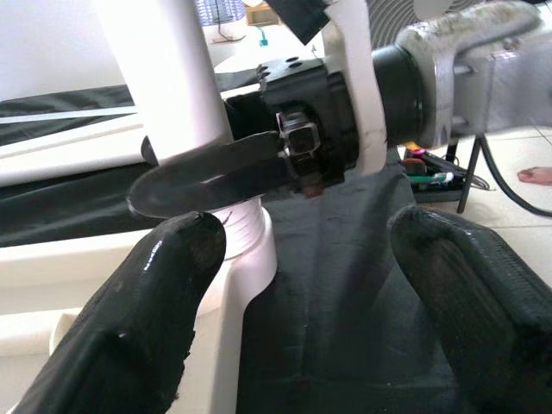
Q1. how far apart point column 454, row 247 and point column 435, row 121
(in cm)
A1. 8.8 centimetres

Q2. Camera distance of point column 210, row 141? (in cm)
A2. 16.1 centimetres

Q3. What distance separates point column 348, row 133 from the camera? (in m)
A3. 0.144 metres

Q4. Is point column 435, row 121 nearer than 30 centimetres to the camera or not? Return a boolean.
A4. True

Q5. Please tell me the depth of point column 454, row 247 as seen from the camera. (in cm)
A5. 7.3 centimetres

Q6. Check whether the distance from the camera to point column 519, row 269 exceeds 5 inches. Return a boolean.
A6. False

